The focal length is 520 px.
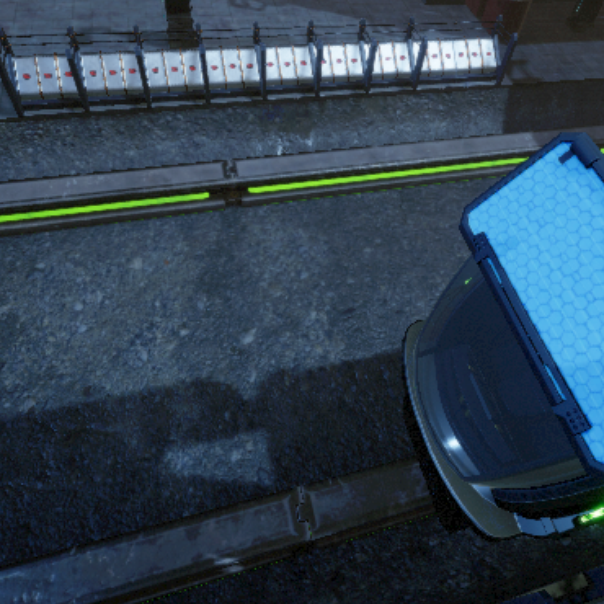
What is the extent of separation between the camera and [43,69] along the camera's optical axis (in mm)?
10662

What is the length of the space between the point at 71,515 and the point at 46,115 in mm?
7534

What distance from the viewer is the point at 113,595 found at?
6.71 m

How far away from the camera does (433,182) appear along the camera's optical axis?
11695mm

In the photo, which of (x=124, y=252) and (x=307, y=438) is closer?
(x=307, y=438)

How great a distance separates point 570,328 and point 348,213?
7.70m

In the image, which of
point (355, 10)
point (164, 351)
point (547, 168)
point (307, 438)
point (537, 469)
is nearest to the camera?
point (547, 168)

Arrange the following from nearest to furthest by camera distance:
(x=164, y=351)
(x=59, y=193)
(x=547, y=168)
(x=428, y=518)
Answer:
(x=547, y=168), (x=428, y=518), (x=164, y=351), (x=59, y=193)

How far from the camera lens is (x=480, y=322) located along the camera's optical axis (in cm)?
607

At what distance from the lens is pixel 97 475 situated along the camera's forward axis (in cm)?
815

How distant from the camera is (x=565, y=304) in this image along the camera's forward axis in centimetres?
391

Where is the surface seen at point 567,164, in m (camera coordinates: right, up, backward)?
(2.25, 1.17, -4.12)

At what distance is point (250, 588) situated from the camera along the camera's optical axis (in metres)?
7.30

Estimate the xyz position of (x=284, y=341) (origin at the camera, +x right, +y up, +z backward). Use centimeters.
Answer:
(-25, -67, -942)

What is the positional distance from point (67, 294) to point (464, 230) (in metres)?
7.61

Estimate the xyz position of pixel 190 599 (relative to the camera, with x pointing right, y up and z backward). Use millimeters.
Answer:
(-1382, -3802, -7259)

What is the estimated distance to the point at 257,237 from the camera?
35.1 ft

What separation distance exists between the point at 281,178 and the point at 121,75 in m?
3.91

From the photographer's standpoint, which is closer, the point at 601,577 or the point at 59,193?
the point at 601,577

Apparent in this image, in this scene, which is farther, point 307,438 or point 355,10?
point 355,10

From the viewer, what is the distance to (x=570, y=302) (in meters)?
3.88

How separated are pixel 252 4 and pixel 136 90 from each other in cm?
499

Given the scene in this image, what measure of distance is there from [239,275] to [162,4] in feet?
27.1
